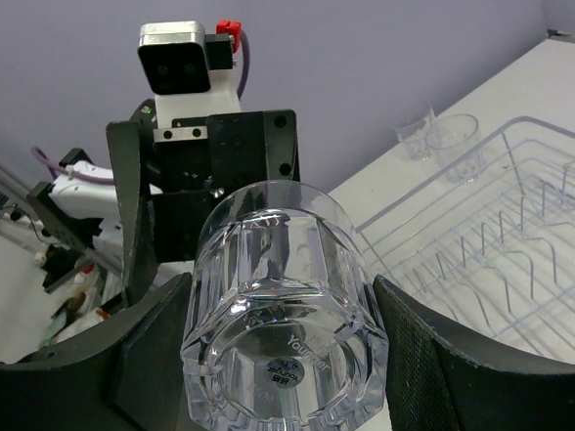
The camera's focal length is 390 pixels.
(1) Given point (14,113) and point (259,300), return the one farther from the camera.
Solution: point (14,113)
(2) How far does the camera sit from point (431,271)? A rough figure will do.
Solution: 57 cm
(3) At what distance from the camera does point (48,244) appear? A rough figure will do.
Solution: 148 cm
(4) ok so point (116,67) and point (450,270), which one is further away from the camera in this shot
Solution: point (116,67)
(5) depth from camera for point (103,102)
A rough figure will do.
Solution: 67 cm
(6) Calculate the distance from point (116,67) to point (14,113). A rough figure will do.
Solution: 19 cm
(7) How much distance lies between point (103,102) and point (431,271), point to point? A rough figure will do.
Solution: 62 cm
(8) Estimate, in the real 3D scene, the distance from point (48,244) to point (450,270). A rough figure will do.
Solution: 149 cm
